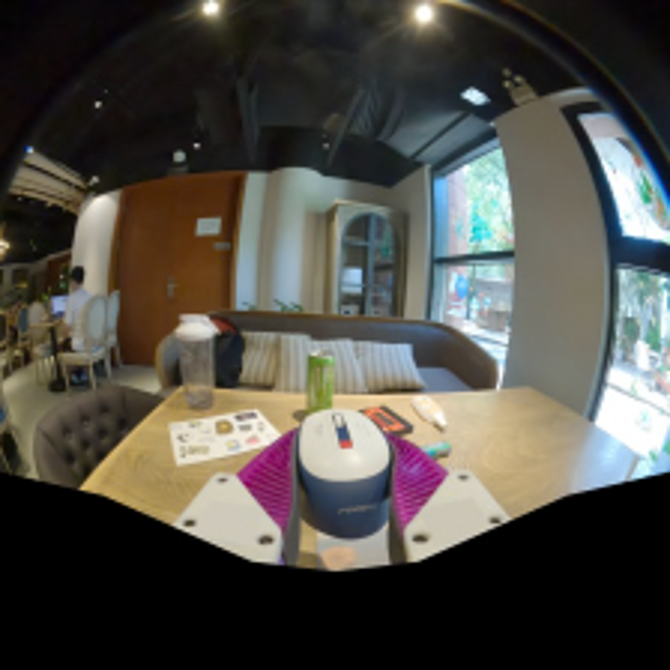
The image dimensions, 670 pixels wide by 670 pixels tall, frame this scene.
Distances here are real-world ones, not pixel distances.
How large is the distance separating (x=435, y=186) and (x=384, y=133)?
1.046m

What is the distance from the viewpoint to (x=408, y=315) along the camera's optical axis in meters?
2.879

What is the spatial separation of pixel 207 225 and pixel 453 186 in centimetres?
287.8

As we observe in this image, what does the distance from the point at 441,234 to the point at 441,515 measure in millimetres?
2856

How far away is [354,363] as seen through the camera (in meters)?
1.397

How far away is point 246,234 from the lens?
9.257ft

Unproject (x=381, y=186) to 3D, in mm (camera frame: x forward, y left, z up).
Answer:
(3197, -637, 2053)

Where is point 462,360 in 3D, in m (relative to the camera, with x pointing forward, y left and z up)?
(1.472, -0.776, -0.159)

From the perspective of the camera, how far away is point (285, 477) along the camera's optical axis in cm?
10.0

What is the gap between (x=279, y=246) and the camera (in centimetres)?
284.9

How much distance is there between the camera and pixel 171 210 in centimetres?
259.8

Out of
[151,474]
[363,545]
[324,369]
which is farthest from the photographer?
[324,369]

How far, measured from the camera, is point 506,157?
3.896ft

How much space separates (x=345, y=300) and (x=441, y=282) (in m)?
1.031

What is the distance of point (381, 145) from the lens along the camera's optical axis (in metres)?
2.331

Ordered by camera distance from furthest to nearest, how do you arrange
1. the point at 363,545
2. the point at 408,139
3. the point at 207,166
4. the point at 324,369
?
the point at 207,166, the point at 408,139, the point at 324,369, the point at 363,545

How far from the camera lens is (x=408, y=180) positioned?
276.2cm

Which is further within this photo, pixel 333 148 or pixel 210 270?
pixel 210 270

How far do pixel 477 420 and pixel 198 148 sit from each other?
369.6 centimetres

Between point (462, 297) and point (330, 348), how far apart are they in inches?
57.78

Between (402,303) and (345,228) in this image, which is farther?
(402,303)

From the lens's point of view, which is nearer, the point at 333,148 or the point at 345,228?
the point at 333,148

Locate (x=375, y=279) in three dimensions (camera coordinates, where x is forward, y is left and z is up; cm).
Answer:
(296.0, -45.9, 63.3)
